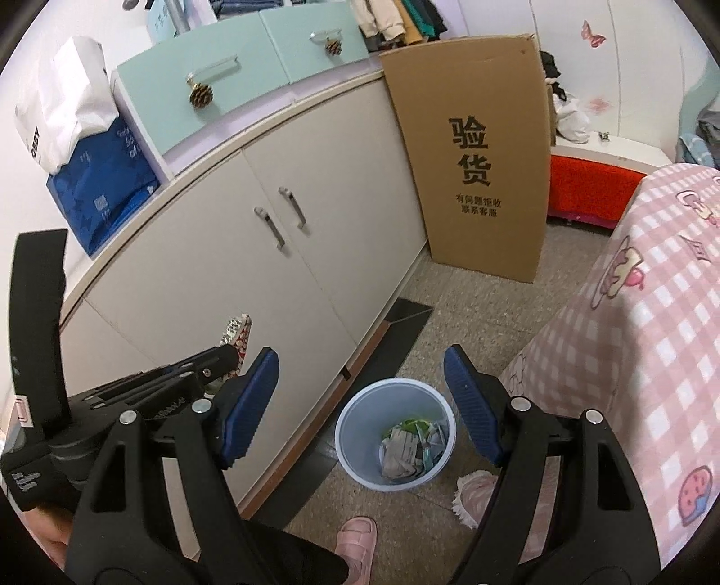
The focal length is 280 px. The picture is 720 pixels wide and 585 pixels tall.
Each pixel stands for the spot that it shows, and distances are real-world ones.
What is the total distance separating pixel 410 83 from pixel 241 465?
1147mm

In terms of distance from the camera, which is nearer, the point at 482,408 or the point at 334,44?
the point at 482,408

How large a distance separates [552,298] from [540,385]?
2.655 ft

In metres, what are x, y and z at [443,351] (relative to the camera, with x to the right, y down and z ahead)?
(0.262, 0.239, 0.850)

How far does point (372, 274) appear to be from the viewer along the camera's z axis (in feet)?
2.83

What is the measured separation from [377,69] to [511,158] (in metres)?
0.56

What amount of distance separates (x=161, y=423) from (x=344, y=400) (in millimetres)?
855

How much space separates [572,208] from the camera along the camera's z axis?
0.91 m

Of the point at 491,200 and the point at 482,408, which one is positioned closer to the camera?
the point at 482,408

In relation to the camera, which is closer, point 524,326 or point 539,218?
point 539,218

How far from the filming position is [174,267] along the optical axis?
15.27 inches

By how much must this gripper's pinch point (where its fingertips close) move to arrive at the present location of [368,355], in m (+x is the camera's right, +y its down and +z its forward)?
(0.021, 0.231, 0.799)

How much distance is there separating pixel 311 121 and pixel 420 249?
2.237ft

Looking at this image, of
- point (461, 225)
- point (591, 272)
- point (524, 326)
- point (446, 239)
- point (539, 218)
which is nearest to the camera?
point (591, 272)

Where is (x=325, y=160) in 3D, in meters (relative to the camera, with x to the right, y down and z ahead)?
(-0.085, -0.270, 0.601)

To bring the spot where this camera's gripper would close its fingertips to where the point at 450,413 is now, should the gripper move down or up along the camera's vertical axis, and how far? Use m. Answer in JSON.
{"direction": "down", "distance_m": 0.230}

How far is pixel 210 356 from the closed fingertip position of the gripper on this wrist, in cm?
10.2

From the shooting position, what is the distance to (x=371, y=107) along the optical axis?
26.40 inches

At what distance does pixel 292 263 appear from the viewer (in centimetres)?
59.9

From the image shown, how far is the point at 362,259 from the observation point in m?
0.80

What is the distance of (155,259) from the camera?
35.6cm

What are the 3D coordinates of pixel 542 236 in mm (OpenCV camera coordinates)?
(585, -134, 756)

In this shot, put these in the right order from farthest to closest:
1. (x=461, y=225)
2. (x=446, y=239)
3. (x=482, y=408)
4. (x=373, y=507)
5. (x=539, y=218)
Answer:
(x=446, y=239)
(x=461, y=225)
(x=539, y=218)
(x=373, y=507)
(x=482, y=408)

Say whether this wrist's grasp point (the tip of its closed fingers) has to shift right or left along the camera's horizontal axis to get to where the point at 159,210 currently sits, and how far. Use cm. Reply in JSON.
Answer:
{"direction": "left", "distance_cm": 32.5}

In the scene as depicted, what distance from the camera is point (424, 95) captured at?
63.4 cm

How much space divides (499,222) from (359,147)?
502 mm

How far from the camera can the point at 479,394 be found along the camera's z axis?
0.08 m
